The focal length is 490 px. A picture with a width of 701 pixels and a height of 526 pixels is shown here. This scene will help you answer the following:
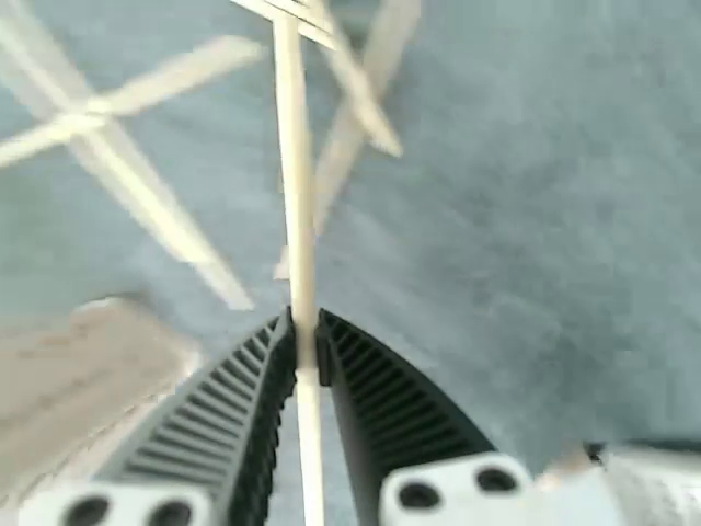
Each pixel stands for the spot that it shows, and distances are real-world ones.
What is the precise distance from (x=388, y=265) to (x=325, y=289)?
1.41 inches

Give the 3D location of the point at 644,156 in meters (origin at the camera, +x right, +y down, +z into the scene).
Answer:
(0.125, -0.046, 0.210)

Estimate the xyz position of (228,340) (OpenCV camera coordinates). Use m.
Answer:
(-0.067, 0.042, 0.276)

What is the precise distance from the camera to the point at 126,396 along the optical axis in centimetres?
22.2

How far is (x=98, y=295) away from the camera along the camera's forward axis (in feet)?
0.98

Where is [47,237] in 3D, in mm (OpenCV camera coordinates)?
(-185, -17, 304)

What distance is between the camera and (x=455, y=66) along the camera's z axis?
0.743 ft

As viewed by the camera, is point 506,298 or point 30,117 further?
point 30,117

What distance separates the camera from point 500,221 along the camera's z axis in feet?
0.75

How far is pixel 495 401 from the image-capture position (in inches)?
9.34

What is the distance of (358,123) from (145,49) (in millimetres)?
127

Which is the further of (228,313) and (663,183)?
(228,313)

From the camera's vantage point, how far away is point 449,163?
0.761 feet

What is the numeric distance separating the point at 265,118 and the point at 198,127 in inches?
1.55

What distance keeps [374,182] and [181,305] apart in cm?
13.2

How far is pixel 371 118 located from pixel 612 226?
4.70 inches

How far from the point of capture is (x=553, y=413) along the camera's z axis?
0.755 feet

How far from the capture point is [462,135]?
229 millimetres

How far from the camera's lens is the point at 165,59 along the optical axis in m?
0.27

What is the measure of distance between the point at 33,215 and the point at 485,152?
26.9 cm

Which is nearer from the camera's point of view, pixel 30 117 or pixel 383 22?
pixel 383 22
